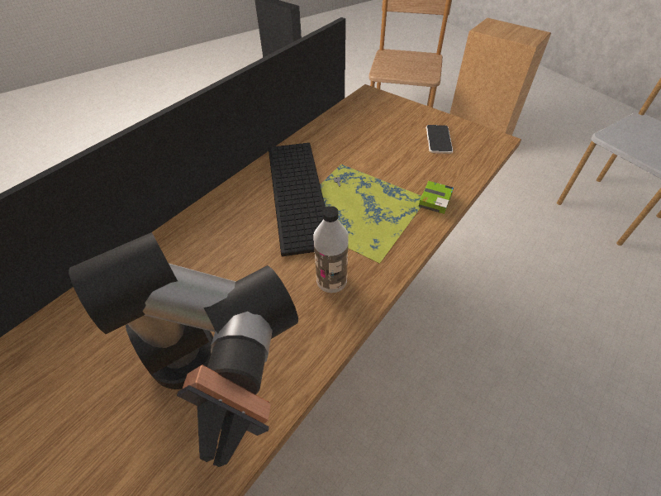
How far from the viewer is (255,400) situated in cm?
48.0

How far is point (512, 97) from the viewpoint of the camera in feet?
7.815

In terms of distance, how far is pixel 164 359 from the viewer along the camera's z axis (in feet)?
2.201

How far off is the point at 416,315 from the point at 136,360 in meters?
1.348

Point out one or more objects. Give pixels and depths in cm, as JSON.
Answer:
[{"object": "bottle", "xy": [330, 252], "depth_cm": 77.5}, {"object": "keyboard", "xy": [296, 197], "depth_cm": 106.3}, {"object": "box", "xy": [435, 197], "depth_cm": 104.1}, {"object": "phone", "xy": [439, 139], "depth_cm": 124.1}]

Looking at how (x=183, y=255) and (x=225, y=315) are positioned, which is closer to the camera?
(x=225, y=315)

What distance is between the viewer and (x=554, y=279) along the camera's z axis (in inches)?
78.49

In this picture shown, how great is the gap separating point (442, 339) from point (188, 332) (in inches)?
53.75

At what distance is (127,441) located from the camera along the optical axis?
0.686m

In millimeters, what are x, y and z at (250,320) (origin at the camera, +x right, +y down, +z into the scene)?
(-104, 94, 516)

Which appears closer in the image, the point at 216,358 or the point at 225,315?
the point at 216,358

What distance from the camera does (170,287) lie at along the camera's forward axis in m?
0.514

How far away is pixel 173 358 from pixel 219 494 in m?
0.230

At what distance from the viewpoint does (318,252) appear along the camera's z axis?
31.18 inches

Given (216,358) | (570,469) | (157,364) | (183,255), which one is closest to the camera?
(216,358)

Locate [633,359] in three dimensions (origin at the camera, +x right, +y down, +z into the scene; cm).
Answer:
(131.0, 48.1, 171.5)

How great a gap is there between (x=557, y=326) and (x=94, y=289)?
6.279 feet

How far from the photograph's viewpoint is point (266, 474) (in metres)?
1.449
